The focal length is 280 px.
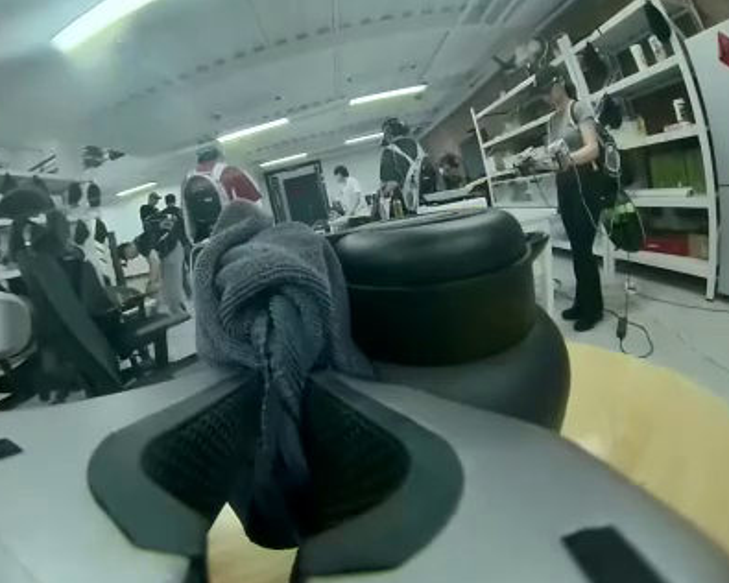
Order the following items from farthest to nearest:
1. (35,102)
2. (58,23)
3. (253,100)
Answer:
(253,100) > (35,102) > (58,23)

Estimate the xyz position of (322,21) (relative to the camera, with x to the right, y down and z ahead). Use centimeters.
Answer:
(-25.4, -270.0, 200.6)

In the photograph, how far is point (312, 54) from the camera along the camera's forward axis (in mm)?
2313

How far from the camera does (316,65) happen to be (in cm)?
283.8

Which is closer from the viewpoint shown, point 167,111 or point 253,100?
point 167,111

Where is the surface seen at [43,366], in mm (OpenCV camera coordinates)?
(-1447, 474, 792)

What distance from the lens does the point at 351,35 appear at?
7.386 feet

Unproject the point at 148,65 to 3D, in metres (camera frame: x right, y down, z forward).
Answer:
(-2.097, -2.263, 1.656)

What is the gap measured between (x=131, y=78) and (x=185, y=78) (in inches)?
25.16

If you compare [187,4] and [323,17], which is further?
[323,17]

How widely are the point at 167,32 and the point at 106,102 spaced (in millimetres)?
1467

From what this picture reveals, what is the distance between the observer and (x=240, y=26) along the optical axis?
5.559 feet

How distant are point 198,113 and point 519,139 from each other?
4.53 meters

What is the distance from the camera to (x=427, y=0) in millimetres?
2037

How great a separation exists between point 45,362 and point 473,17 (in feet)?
15.20

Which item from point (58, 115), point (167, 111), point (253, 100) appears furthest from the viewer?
point (253, 100)

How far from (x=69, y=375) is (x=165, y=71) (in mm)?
3099

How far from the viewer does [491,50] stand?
337.0 cm

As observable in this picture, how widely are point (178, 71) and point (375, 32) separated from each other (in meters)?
2.29

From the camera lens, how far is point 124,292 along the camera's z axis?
2.26 metres

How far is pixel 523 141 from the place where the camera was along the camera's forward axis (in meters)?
3.17

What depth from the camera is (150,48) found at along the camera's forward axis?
144.6 centimetres

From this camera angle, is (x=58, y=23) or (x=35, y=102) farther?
(x=35, y=102)
